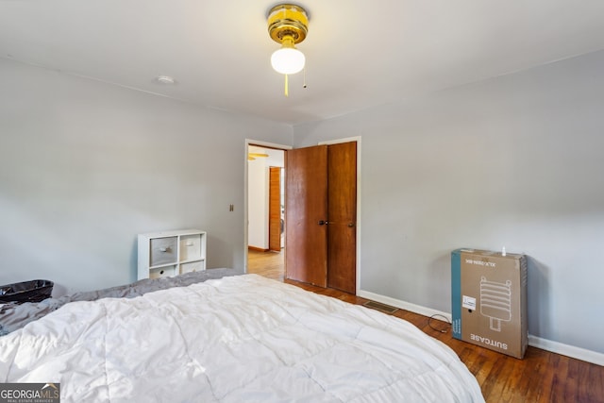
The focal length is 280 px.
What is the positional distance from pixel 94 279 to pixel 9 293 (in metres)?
0.58

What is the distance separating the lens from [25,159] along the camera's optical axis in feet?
7.82

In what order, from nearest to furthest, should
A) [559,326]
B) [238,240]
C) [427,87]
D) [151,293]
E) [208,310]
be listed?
[208,310], [151,293], [559,326], [427,87], [238,240]

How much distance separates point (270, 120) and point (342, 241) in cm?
206

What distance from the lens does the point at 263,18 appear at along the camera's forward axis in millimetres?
1801

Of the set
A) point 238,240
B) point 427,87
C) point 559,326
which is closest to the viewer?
point 559,326

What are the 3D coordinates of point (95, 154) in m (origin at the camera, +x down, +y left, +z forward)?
(-0.45, 1.98, 2.72)

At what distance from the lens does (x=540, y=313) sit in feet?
7.99

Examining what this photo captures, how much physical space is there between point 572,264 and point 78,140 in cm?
442

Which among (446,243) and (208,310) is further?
(446,243)

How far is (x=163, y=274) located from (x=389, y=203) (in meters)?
2.65

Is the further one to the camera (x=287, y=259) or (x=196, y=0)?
(x=287, y=259)

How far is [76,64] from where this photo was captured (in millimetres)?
2406

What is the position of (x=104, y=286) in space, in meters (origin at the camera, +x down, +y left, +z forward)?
(0.83, 1.94, 2.78)

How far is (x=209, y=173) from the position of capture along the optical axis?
357 cm

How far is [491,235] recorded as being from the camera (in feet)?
8.79

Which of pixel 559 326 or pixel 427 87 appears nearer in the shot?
pixel 559 326

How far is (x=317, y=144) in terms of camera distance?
4199 millimetres

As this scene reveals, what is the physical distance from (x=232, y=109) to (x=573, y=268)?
382cm

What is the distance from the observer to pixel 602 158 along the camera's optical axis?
218 cm

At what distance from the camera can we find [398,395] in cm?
86

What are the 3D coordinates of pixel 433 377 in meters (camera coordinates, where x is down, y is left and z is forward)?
(0.60, -0.45, 0.96)

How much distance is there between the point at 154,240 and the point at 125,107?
140 cm
